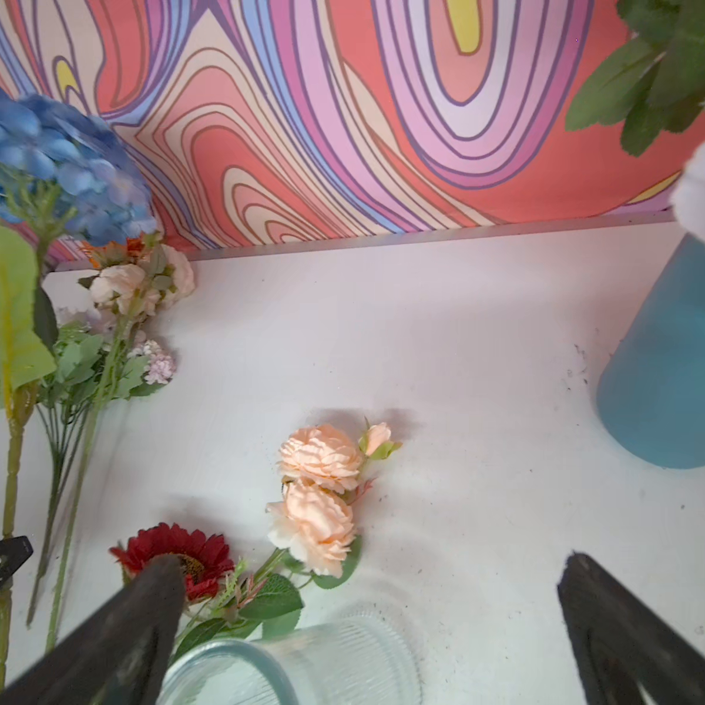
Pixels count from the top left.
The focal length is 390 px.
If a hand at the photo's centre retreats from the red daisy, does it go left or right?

Right.

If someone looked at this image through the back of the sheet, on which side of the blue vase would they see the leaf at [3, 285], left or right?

Right.

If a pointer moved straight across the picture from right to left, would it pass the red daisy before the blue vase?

No.

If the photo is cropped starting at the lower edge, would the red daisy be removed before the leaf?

Yes.

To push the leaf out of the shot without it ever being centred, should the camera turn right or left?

Right.

